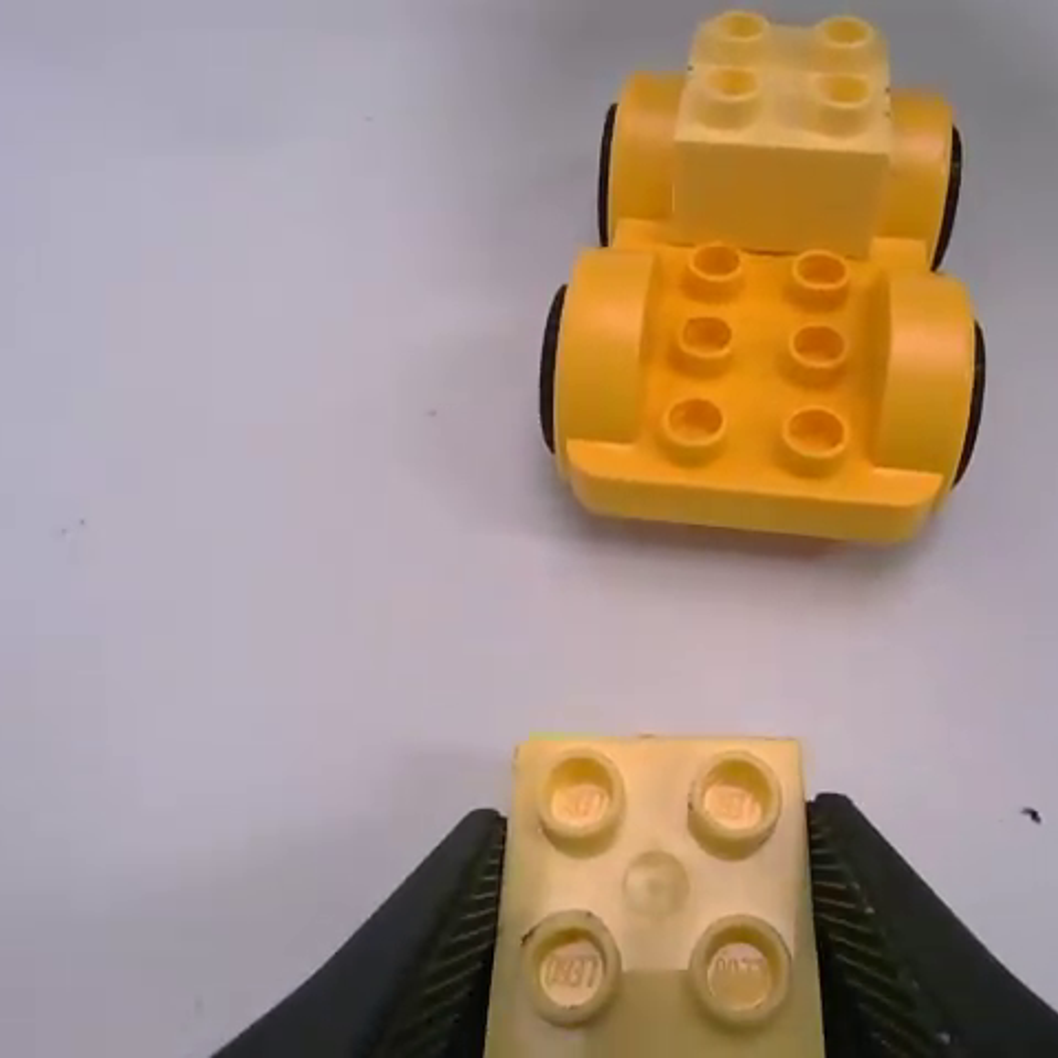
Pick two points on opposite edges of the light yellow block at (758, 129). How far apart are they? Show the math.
True span ≈ 3.2 cm
Endpoints: (675, 124), (893, 139)
Apparent span = √((893 − 675)² + (139 − 124)²) = 219 px
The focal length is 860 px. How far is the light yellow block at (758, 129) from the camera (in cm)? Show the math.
Distance = focal length × true span ÷ apparent span = 860 × 3.2 ÷ 219 = 12.6 cm
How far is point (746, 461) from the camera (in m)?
0.116
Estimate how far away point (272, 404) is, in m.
0.149
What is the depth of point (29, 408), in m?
0.149
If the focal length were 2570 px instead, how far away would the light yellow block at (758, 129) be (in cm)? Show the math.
Distance = focal length × true span ÷ apparent span = 2570 × 3.2 ÷ 219 = 37.6 cm
